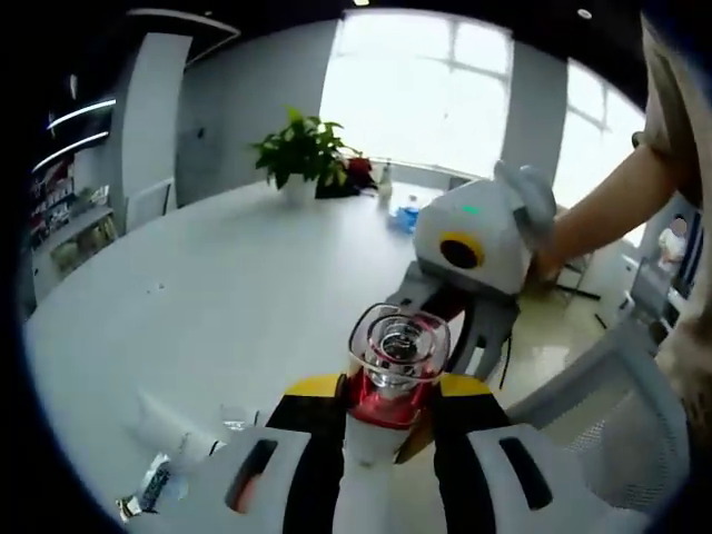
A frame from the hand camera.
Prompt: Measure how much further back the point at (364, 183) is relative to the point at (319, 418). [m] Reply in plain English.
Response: Looks like 1.21 m.

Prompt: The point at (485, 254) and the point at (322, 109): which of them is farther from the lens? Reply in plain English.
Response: the point at (322, 109)

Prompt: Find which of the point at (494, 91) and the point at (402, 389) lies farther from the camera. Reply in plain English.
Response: The point at (494, 91) sits farther back.

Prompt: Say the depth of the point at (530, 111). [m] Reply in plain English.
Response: I'd say 1.43 m.

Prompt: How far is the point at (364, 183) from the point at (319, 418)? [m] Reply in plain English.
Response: My estimate is 1.34 m.

